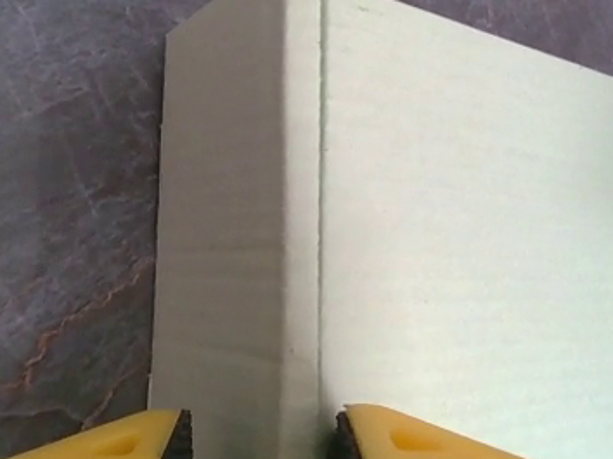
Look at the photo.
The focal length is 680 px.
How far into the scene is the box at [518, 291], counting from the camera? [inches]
5 in
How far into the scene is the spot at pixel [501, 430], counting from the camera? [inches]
5 in
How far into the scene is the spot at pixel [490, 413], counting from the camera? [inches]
5 in
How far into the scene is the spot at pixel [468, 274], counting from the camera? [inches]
5 in
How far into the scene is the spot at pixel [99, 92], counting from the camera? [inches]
5 in
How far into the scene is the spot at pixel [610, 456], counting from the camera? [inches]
6 in
